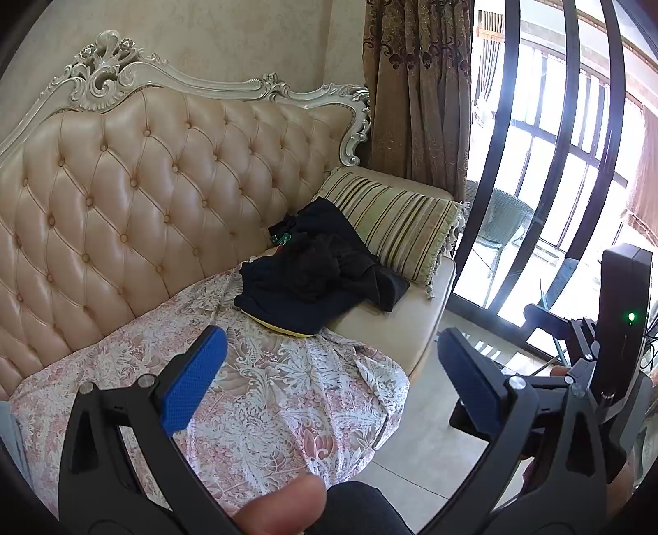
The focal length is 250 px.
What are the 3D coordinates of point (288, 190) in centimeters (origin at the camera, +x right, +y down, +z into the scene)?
(-17.7, -28.5, 94.4)

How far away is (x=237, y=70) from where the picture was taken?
732mm

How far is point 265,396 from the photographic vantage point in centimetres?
40.8

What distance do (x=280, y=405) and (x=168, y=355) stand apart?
0.930 feet

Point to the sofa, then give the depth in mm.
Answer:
(136, 197), 489 mm

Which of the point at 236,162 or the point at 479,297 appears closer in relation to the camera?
the point at 236,162

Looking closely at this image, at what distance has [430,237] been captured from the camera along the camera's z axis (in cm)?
73.6

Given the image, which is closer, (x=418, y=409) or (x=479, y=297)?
(x=418, y=409)

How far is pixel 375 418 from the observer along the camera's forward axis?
407 mm

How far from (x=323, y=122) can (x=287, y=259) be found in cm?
71.8

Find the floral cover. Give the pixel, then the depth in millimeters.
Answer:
(267, 395), 409 millimeters

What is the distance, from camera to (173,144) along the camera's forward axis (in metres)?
0.546

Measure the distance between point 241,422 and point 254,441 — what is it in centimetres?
4.4

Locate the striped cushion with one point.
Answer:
(403, 230)

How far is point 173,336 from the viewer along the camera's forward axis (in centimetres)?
50.5

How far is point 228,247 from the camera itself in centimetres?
80.7

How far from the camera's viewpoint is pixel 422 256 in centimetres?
73.1

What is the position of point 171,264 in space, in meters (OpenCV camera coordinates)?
(-0.480, 0.002, 0.637)

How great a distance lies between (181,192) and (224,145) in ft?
0.676

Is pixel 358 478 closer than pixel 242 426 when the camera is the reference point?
No
